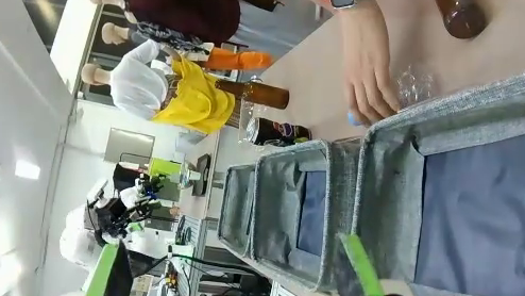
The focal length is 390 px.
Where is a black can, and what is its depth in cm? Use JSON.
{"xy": [265, 132], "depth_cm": 77.8}
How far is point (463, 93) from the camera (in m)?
0.303
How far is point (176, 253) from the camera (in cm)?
234.7
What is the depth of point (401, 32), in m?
0.539
